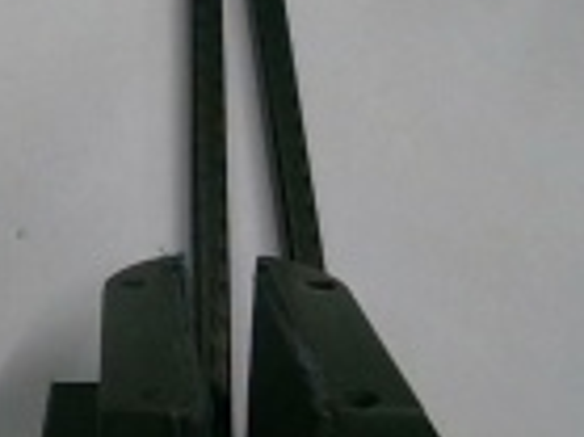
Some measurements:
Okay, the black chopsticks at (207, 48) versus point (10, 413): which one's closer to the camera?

Point (10, 413).

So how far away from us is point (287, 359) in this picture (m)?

Approximately 0.084 m.

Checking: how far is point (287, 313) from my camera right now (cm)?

Approximately 8.9 cm.

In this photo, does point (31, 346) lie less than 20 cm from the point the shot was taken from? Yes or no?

Yes.

